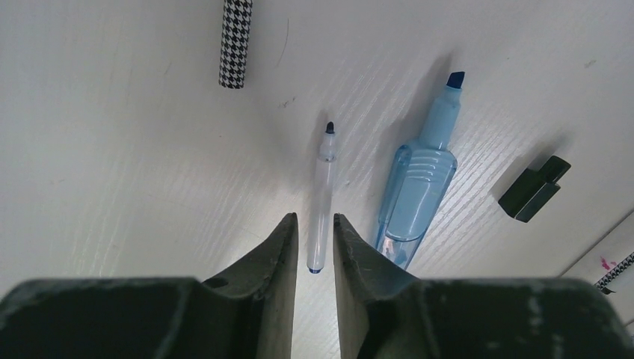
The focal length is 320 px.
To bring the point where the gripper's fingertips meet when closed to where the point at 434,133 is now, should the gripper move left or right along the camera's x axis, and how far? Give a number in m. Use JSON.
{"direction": "right", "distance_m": 0.049}

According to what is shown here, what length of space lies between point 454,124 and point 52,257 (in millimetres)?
221

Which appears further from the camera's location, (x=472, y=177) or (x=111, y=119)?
(x=472, y=177)

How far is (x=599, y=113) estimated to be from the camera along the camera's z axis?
0.457 feet

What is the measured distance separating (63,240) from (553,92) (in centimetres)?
25.0

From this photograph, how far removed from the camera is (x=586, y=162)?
153 millimetres

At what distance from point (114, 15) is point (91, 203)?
0.093m

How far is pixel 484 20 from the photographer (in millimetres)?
118

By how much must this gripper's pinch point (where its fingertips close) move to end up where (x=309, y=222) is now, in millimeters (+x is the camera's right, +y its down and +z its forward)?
(-3, 4, 20)

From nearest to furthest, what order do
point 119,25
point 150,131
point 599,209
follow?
point 119,25 < point 150,131 < point 599,209

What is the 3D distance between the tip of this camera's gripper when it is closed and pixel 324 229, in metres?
0.025

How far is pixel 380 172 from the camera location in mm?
153

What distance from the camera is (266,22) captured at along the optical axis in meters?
0.116

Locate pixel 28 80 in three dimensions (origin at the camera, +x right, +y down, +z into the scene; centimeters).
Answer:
(-11.4, -3.9, 12.6)

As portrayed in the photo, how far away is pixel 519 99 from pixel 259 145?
11.3cm

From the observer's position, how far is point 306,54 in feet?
0.403

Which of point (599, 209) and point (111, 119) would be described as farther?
point (599, 209)

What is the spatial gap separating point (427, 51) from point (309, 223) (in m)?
0.098

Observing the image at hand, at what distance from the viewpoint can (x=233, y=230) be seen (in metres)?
0.171

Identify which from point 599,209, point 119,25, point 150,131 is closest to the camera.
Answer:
point 119,25

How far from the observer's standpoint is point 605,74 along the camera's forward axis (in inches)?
5.12

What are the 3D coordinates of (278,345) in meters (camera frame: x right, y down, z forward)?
(-0.009, 0.038, 0.073)

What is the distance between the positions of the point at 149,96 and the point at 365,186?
0.336 feet

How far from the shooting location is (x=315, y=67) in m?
0.126

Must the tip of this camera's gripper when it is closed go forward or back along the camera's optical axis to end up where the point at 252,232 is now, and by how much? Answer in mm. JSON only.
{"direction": "forward", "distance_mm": 23}

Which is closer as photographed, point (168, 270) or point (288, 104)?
point (288, 104)

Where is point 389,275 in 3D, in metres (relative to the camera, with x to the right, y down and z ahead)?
(0.017, 0.023, 0.077)
